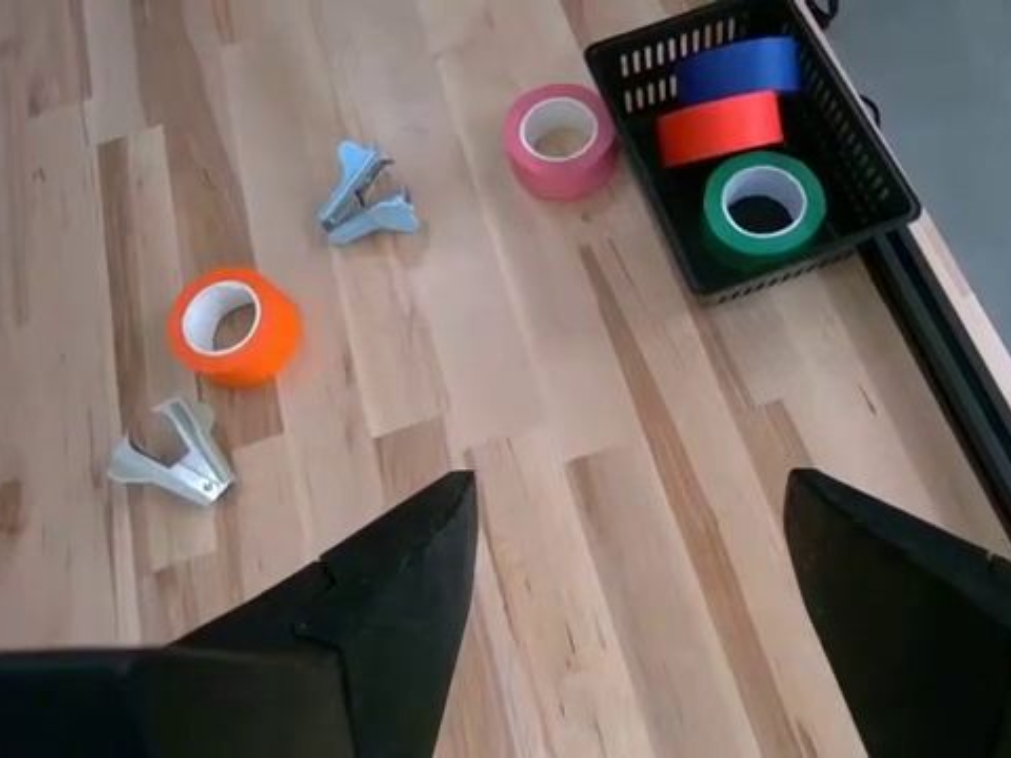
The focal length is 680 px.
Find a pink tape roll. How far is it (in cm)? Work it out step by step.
Location: (561, 106)
Edges: (542, 87), (579, 197)
Apparent size = √((579 − 542)² + (197 − 87)²) = 116 px
Physical size ≈ 6.7 cm
Depth = focal length × physical size ÷ apparent size = 680 × 6.7 ÷ 116 = 39.3 cm
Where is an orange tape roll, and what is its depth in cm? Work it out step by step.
Location: (243, 365)
Edges: (183, 289), (283, 366)
Apparent size = √((283 − 183)² + (366 − 289)²) = 126 px
Physical size ≈ 6.7 cm
Depth = focal length × physical size ÷ apparent size = 680 × 6.7 ÷ 126 = 36.2 cm
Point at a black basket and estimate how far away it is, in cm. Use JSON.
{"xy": [833, 140], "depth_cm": 34.8}
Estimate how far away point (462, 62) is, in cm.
43.0
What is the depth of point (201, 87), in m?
0.441
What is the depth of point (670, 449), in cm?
33.8
